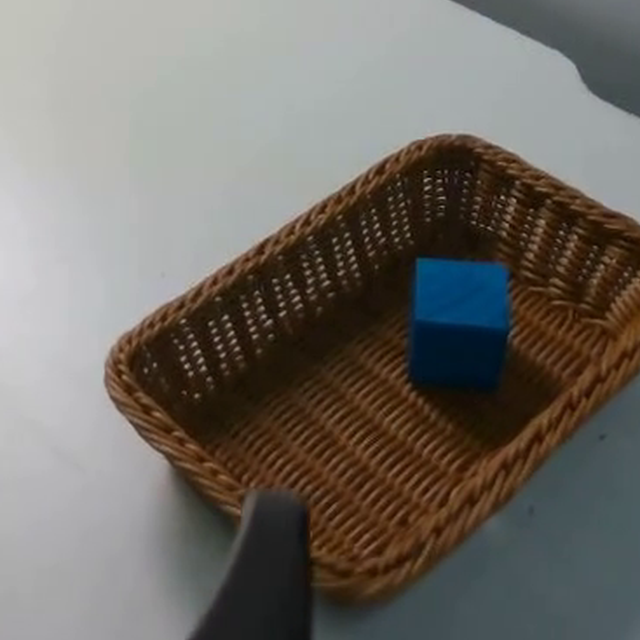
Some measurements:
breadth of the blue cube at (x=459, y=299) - 2 in.
